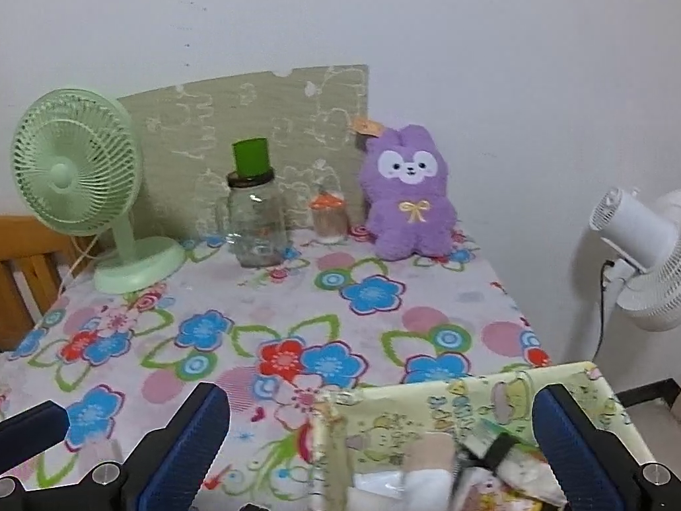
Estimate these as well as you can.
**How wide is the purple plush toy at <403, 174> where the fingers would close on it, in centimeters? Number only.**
12.0

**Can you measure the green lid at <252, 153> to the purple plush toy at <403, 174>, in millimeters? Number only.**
221

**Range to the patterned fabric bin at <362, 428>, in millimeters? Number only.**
256

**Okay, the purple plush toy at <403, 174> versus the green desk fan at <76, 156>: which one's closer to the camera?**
green desk fan

